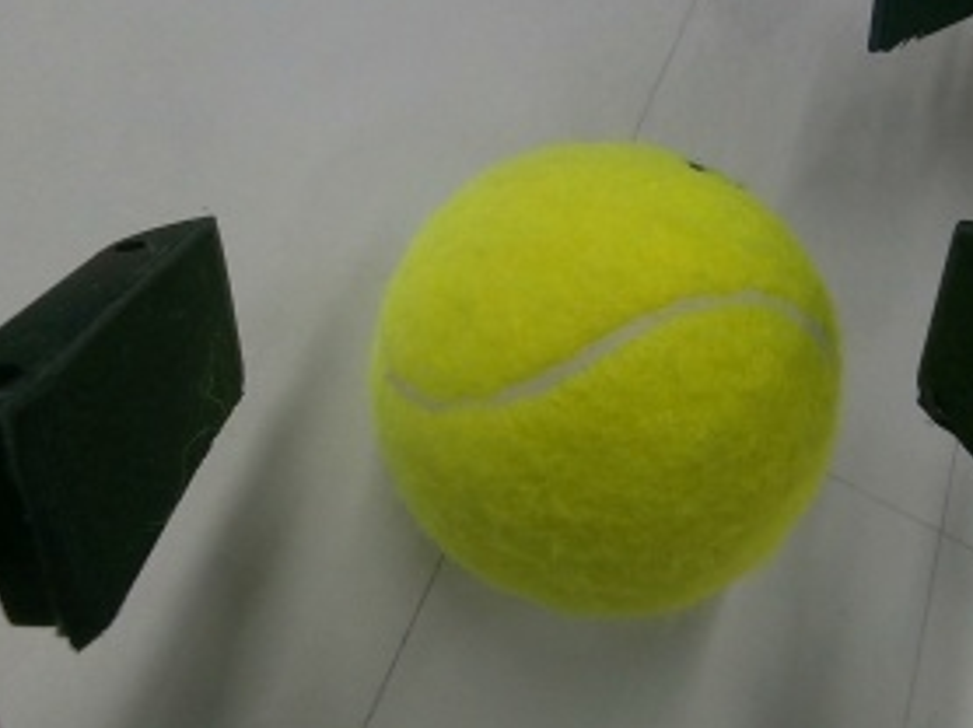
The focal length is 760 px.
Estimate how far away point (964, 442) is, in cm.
8.9
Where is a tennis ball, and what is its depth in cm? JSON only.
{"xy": [607, 358], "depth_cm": 8.1}
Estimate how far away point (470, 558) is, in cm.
9.5
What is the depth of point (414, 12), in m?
0.166
